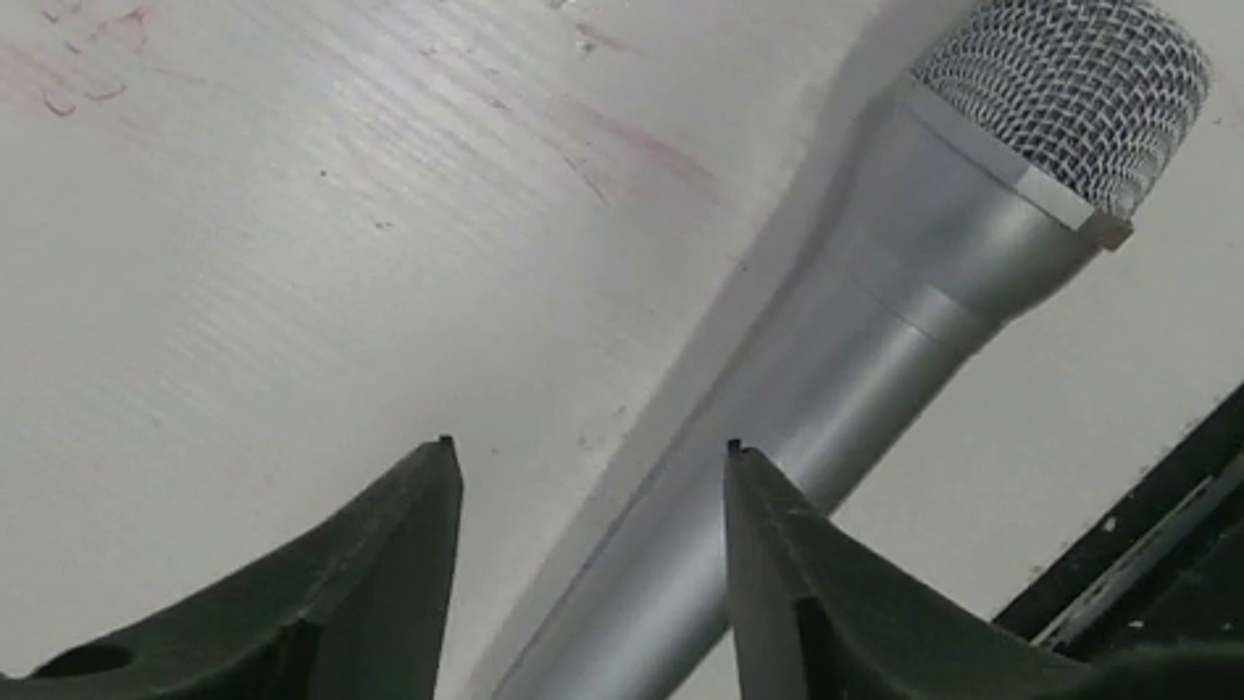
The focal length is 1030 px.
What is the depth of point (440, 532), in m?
0.138
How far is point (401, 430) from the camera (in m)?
0.237
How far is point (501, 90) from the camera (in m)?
0.208
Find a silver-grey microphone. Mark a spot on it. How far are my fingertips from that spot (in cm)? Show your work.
Where the fingertips would meet: at (591, 474), depth ≈ 14.9 cm
Silver-grey microphone: at (1016, 148), depth ≈ 17.5 cm
Forward = object depth - fingertip depth = 17.5 - 14.9 = 2.6 cm
Right of the fingertips ≈ 7.1 cm
Down from the fingertips ≈ -5.2 cm
Straight-line distance = sqrt(forward^2 + right^2 + down^2) = sqrt(2.6^2 + 7.1^2 + (-5.2)^2) = 9.2 cm
